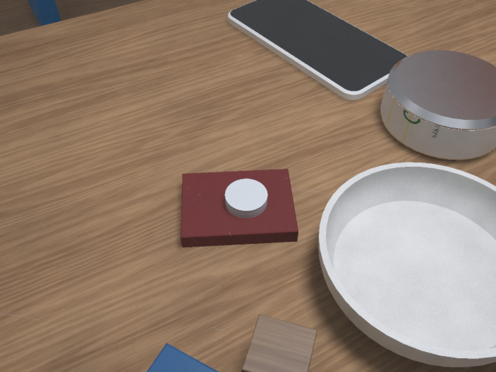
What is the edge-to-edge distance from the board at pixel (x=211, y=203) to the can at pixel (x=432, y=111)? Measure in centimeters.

Around 8cm.

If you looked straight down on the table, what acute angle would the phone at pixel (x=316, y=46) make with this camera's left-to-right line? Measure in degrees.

Around 50 deg.

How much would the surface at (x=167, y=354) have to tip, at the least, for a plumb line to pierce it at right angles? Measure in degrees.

Around 0 deg.

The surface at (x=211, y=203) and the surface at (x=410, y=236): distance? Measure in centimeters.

Around 12cm.

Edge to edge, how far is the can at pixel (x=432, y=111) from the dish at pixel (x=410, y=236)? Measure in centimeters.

Around 3cm.

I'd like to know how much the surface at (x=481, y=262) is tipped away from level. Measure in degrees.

Around 0 deg.

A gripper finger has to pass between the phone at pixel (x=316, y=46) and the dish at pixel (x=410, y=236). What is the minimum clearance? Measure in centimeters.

Around 10cm.

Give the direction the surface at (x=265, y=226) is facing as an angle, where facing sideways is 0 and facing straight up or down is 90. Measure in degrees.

Around 90 deg.

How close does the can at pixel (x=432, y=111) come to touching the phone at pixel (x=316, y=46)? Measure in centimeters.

Around 1cm.

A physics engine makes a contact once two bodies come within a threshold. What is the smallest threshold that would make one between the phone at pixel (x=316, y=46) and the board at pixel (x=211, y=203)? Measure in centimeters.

Around 9cm.

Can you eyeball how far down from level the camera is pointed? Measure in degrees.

Around 48 deg.

